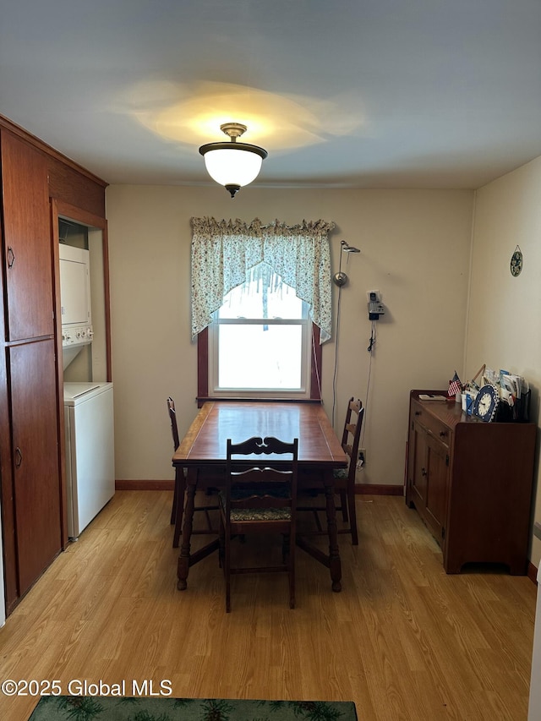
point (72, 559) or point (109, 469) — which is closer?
point (72, 559)

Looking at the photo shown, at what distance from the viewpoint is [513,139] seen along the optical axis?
273 cm

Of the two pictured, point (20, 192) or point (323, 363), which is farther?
point (323, 363)

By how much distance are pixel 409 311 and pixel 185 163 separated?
2.05 m

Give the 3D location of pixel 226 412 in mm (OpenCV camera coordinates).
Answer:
(-328, 381, 3820)

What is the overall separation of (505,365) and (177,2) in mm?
2839

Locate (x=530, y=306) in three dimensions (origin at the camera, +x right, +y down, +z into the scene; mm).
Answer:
(1554, -323, 3088)

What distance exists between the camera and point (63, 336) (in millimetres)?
3488

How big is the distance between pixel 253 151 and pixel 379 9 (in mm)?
1076

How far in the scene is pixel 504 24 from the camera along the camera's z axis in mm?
1584

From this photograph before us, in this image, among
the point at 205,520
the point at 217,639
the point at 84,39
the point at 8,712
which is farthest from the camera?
the point at 205,520

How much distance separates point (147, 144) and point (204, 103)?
0.80m

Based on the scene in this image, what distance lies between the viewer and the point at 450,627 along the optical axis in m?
2.57

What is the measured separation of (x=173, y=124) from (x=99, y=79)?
57 centimetres

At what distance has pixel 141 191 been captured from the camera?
408cm

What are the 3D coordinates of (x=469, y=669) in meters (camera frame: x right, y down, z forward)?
(0.88, 1.36, 2.27)

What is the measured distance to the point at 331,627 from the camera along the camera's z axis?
2561mm

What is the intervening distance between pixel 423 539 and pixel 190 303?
247 centimetres

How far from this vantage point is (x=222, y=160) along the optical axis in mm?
2490

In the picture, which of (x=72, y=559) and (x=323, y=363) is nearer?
(x=72, y=559)

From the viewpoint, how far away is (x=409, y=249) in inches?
162

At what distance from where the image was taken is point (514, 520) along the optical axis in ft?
9.93

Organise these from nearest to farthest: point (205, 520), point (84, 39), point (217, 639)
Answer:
point (84, 39), point (217, 639), point (205, 520)
